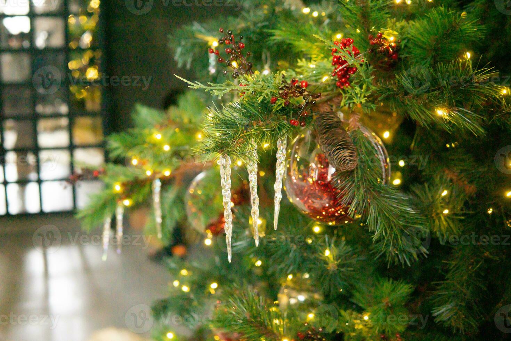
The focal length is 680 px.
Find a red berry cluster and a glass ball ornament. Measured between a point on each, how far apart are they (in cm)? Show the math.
Red berry cluster: at (343, 63), depth ≈ 83.7 cm
Glass ball ornament: at (321, 178), depth ≈ 86.3 cm
Offset in the image plane ≈ 14.4 cm
Depth offset = 86.3 - 83.7 = 2.6 cm
Total distance = √(offset in the image plane² + depth offset²) = √(14.4² + 2.6²) = 14.6 cm
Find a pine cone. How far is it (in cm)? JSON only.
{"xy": [335, 142], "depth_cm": 78.6}
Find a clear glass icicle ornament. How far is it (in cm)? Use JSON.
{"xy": [226, 200], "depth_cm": 80.0}
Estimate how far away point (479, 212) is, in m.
1.00
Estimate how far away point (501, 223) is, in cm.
100.2
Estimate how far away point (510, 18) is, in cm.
93.7
